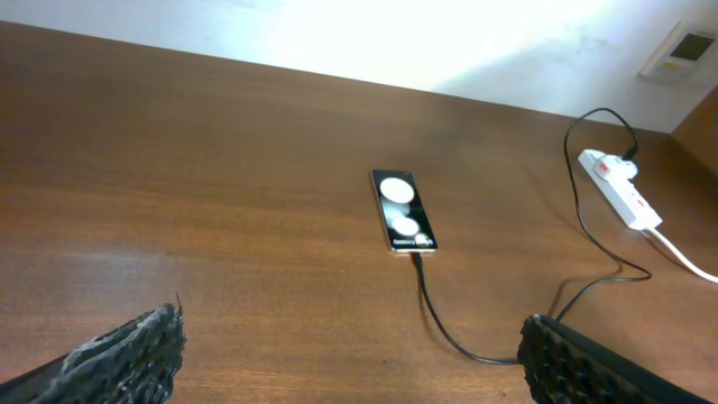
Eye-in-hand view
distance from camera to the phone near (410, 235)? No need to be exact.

53 cm

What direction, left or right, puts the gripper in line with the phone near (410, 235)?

right

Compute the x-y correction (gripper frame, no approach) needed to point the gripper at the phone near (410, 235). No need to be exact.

7 cm to the right / 20 cm down

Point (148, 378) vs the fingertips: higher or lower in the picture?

lower

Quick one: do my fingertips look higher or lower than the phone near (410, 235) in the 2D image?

lower

